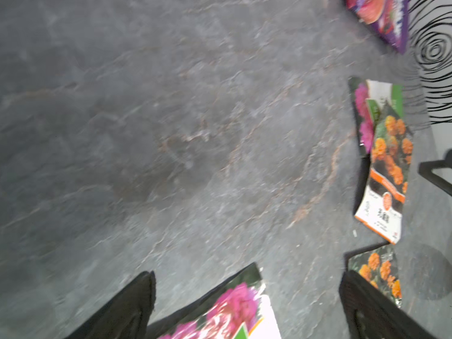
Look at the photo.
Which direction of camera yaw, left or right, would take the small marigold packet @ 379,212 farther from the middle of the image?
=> left
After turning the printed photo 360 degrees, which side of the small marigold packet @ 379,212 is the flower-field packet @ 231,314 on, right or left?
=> left
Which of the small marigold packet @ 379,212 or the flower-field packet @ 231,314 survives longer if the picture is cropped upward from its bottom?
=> the small marigold packet
